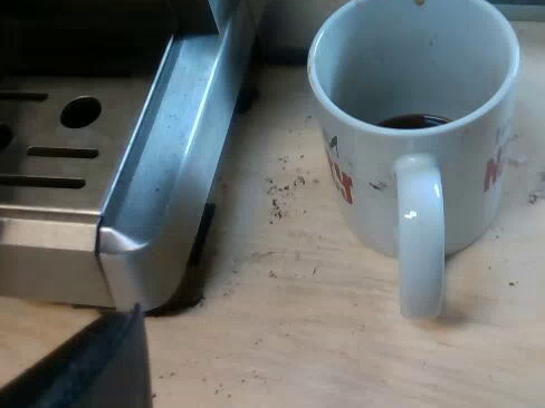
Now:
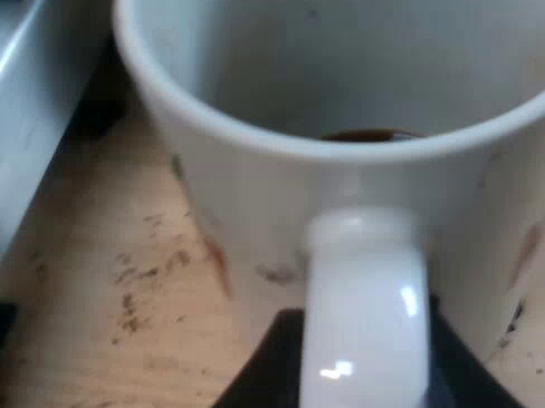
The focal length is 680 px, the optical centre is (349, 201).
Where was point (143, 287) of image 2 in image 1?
[282, 195]
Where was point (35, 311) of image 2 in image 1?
[224, 208]
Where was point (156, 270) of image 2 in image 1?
[288, 186]
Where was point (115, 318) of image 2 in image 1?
[269, 211]
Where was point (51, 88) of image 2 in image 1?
[231, 85]
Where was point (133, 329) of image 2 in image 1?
[280, 216]
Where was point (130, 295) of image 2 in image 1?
[275, 199]
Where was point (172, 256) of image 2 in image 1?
[296, 179]
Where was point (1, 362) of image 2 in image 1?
[211, 233]
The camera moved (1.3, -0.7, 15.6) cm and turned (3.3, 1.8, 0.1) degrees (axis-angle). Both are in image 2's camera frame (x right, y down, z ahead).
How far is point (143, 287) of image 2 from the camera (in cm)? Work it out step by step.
Same point in image 1: (282, 195)
Lens distortion: small
With the camera's turn undone = (282, 195) rotated by (-3.3, -1.8, -0.1) degrees = (260, 234)
Parallax in x = 260 − 143 = 117 px
Pixels from centre = 260 − 349 = -89 px
Depth = (focal length × move right − pixels from centre × move ahead) / parallax = (680 × 1.3 − (-89) × 15.6) / 117 = (884 − (-1388.4)) / 117 = 2272.4 / 117 = 19.4 cm
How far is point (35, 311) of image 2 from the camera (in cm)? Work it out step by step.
Same point in image 1: (224, 208)
Lens distortion: small
With the camera's turn undone = (224, 208) rotated by (-3.3, -1.8, -0.1) degrees = (202, 248)
Parallax in x = 202 − 35 = 167 px
Pixels from centre = 202 − 349 = -147 px
Depth = (focal length × move right − pixels from centre × move ahead) / parallax = (680 × 1.3 − (-147) × 15.6) / 167 = (884 − (-2293.2)) / 167 = 3177.2 / 167 = 19.0 cm
